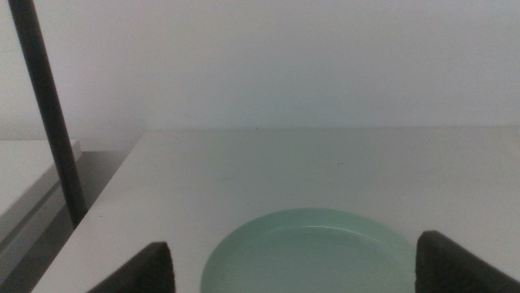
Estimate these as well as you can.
[request] find the forward offset of the dark pole at 68,166 from the fingertips along the gripper's pointing direction
[reply] approximately 30.5 cm
[request] State the lateral offset of the dark pole at 68,166 with respect to the gripper tips.
[reply] left by 23.6 cm
